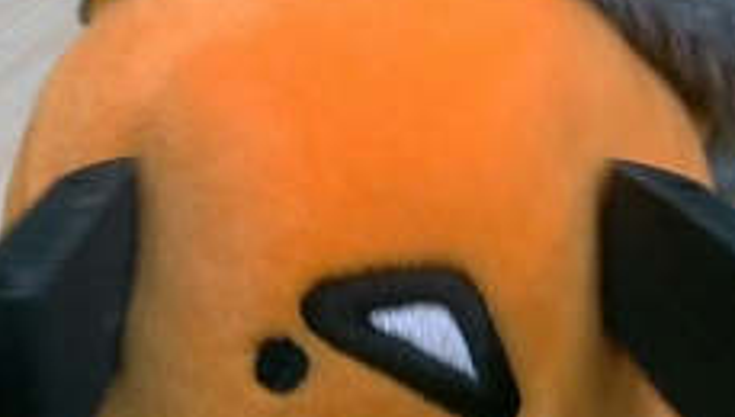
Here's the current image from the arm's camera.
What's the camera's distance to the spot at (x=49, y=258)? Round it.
Its depth is about 6 centimetres.

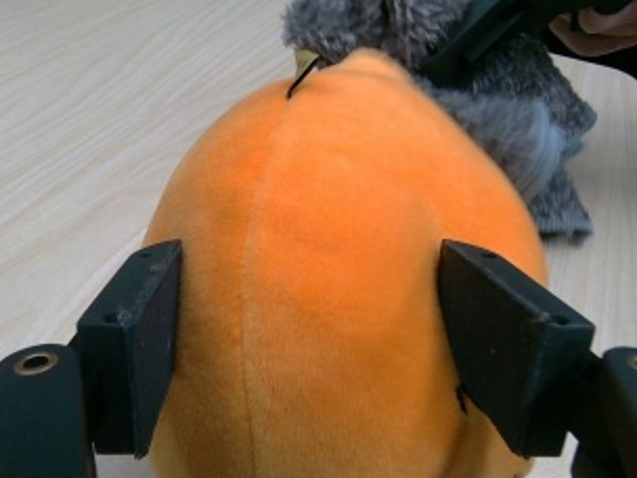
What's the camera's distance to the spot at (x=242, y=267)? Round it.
Its depth is about 8 centimetres.

